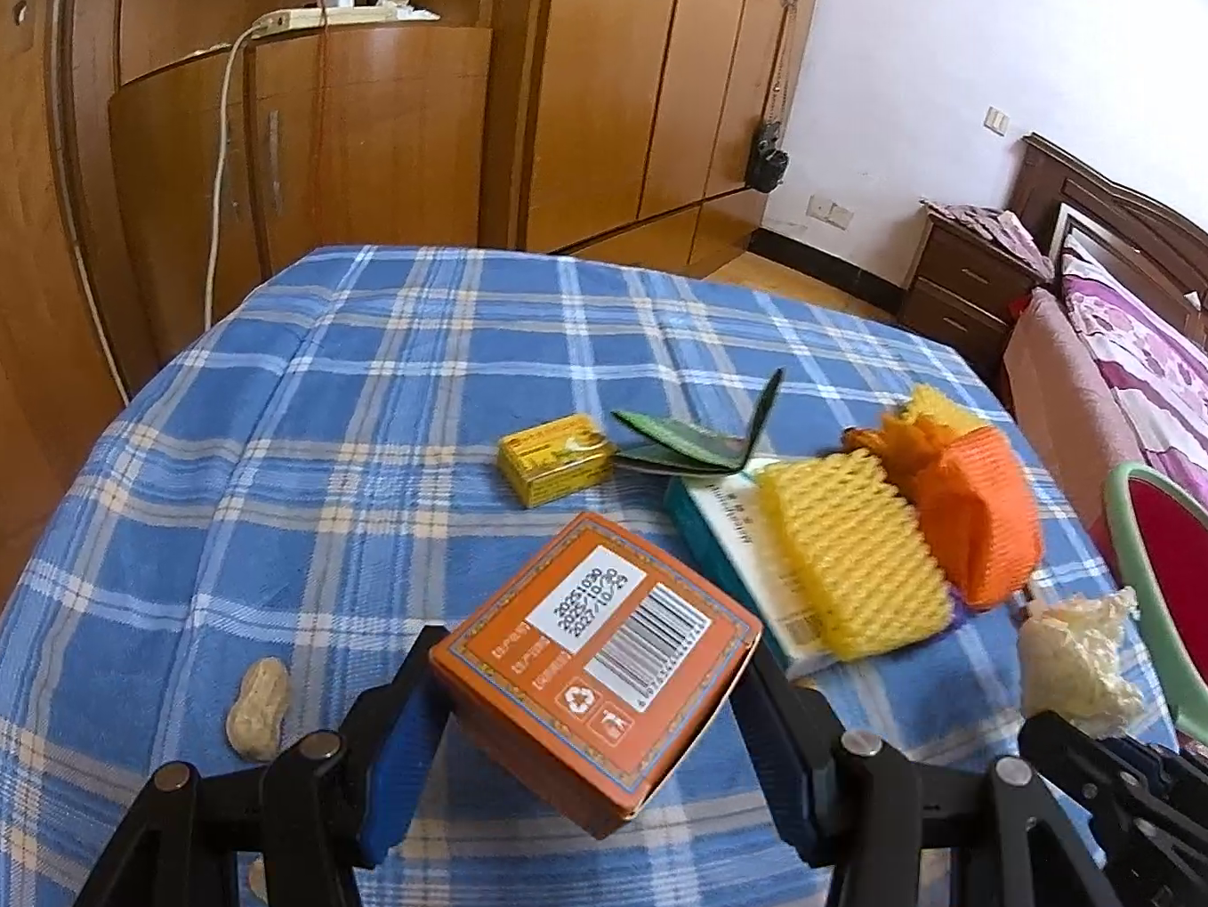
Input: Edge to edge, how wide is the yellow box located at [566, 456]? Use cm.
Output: 3.0cm
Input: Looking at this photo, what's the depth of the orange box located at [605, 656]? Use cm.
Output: 8.8cm
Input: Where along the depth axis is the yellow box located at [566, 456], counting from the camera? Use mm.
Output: 210mm
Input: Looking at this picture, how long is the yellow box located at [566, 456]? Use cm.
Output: 4.3cm
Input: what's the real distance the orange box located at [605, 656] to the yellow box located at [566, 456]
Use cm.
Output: 13.0cm
